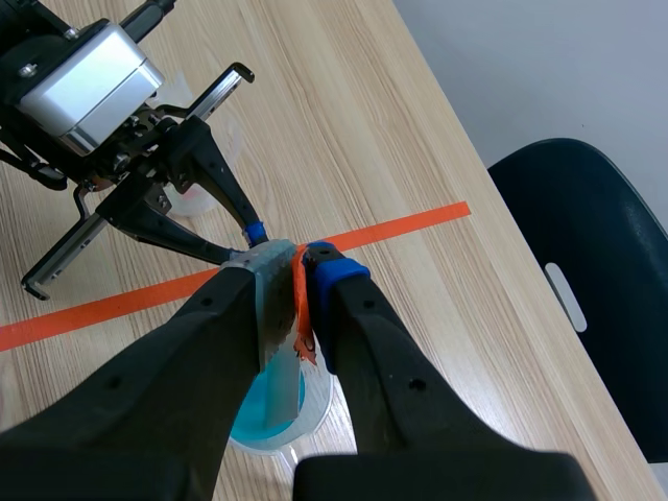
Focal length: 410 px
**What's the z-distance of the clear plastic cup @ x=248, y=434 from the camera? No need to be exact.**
33 cm, roughly.

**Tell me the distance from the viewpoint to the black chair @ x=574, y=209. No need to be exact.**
It's 56 cm away.

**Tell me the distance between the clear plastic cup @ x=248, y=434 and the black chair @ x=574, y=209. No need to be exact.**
Approximately 50 cm.

